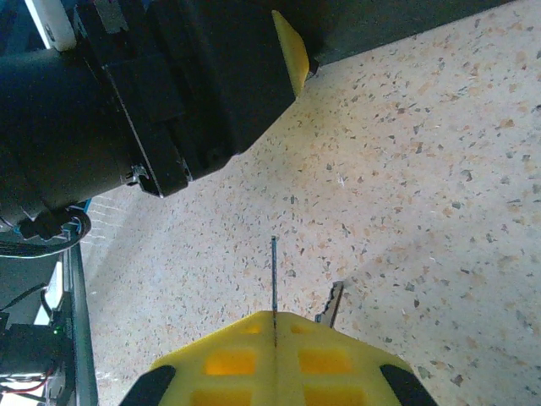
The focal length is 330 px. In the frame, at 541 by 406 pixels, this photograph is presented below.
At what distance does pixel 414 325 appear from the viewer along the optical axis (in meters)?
0.109

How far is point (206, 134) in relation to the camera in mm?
133

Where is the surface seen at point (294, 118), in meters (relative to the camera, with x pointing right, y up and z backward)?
(0.013, 0.051, -0.193)

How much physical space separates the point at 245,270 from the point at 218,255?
0.034 m

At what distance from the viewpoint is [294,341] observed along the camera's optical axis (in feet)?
0.239

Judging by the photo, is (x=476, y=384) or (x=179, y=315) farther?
(x=179, y=315)

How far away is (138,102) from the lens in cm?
9.8

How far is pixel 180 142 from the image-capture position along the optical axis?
12.1 centimetres

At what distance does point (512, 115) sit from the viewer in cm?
10.4

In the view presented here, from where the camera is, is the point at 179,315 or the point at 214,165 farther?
the point at 179,315

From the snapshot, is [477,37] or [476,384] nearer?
[476,384]

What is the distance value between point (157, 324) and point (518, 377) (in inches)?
9.27

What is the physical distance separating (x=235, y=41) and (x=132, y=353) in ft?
0.867

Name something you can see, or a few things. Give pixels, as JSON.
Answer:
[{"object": "key", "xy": [275, 271]}]

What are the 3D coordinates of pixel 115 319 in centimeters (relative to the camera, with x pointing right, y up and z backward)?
(-15.9, -11.5, -33.3)

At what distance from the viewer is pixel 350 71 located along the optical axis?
0.168 meters

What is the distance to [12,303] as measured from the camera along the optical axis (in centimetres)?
44.4

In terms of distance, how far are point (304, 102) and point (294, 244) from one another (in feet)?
0.271
